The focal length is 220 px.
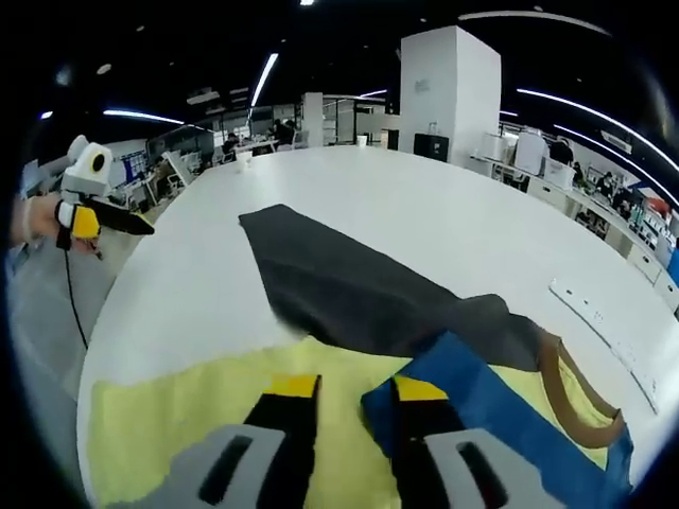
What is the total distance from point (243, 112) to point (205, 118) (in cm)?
116.9

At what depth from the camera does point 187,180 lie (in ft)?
2.706

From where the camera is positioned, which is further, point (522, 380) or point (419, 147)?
point (419, 147)

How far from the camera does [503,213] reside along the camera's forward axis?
1.302 feet

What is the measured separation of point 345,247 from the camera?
259 millimetres

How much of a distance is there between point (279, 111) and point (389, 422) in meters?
6.634

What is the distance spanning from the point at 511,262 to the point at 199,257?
0.415 metres

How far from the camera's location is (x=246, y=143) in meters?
4.105

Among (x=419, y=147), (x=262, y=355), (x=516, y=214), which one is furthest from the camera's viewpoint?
(x=419, y=147)

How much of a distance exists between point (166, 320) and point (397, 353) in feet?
0.696

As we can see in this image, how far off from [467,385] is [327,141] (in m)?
6.082

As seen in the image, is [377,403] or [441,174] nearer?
[377,403]

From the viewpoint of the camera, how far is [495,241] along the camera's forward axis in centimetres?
28.8

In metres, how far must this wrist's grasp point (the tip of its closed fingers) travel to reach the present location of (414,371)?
0.030

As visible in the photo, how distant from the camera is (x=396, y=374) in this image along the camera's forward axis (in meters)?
0.130

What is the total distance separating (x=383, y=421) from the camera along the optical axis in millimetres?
103

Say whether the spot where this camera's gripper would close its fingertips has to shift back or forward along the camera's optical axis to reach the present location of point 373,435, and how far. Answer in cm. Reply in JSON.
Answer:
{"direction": "back", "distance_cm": 2.9}

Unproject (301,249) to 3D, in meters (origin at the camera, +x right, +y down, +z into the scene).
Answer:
(-0.058, -0.025, 0.254)

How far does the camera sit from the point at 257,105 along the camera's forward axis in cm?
434.4

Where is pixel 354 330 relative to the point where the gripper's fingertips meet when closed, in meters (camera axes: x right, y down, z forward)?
(-0.009, -0.013, 0.030)

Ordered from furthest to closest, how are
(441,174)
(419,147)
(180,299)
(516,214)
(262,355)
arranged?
(419,147) > (441,174) > (516,214) > (180,299) > (262,355)

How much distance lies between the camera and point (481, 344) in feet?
0.464

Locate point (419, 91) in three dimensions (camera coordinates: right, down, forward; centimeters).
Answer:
(82.7, -220.1, 197.9)

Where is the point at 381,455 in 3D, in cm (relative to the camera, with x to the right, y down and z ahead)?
(1.6, 9.8, 8.9)

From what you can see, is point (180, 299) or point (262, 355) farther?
point (180, 299)

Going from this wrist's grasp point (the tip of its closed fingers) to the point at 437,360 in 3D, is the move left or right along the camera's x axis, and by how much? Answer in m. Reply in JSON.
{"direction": "right", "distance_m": 0.046}

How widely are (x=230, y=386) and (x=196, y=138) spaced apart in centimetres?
694.3
